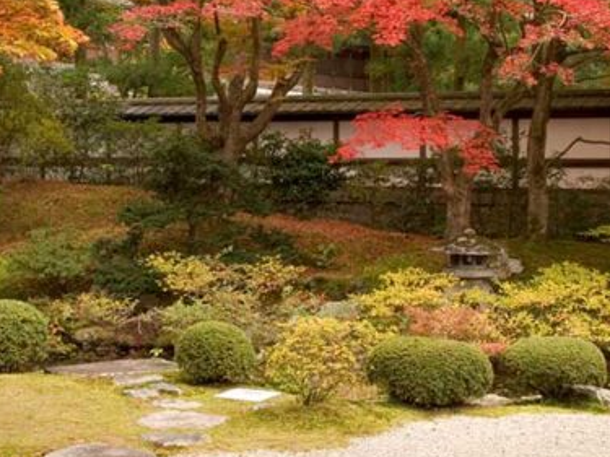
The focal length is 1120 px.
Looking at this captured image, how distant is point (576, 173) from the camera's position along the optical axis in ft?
48.7

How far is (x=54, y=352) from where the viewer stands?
11.7 metres

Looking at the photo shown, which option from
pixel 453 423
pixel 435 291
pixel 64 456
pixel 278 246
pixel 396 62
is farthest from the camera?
pixel 396 62

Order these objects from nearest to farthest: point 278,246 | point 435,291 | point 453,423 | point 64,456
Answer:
point 64,456
point 453,423
point 435,291
point 278,246

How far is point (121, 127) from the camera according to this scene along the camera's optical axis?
1759 centimetres

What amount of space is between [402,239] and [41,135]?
537 cm

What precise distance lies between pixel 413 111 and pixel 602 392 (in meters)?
6.41

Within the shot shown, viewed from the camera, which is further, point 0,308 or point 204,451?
point 0,308

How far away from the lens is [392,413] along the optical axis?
9.10 metres

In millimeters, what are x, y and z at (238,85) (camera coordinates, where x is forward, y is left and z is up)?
(16051, 959, 2071)

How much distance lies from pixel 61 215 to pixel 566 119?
7430mm

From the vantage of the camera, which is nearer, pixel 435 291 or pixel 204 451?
pixel 204 451

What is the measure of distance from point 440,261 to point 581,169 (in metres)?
2.83

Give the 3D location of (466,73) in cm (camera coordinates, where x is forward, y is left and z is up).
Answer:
(1706, -249, 239)

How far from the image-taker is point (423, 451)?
25.6 ft

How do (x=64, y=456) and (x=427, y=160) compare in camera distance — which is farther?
(x=427, y=160)

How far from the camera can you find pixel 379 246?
1443 centimetres

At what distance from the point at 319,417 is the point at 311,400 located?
274mm

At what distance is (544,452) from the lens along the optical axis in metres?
7.72

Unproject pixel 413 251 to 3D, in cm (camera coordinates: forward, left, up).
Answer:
(1396, -136, -27)

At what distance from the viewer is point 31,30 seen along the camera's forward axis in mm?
8468

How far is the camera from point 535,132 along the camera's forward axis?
13882mm

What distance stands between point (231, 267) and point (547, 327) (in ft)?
12.0
